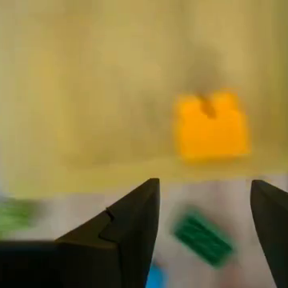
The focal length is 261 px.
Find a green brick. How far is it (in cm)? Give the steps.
Location: (201, 235)
Endpoints: (179, 217), (227, 258)
Span in pixels = √((227 - 179)² + (258 - 217)²) = 63 px
Physical span ≈ 6.6 cm
Distance = focal length × physical span / span in pixels = 261 × 6.6 / 63 = 27.3 cm
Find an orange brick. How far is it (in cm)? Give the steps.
Location: (211, 125)
Endpoints: (176, 132), (246, 122)
Span in pixels = √((246 - 176)² + (132 - 122)²) = 71 px
Physical span ≈ 6.4 cm
Distance = focal length × physical span / span in pixels = 261 × 6.4 / 71 = 23.5 cm
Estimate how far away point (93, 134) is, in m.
0.28
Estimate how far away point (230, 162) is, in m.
0.24
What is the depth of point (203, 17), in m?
0.25
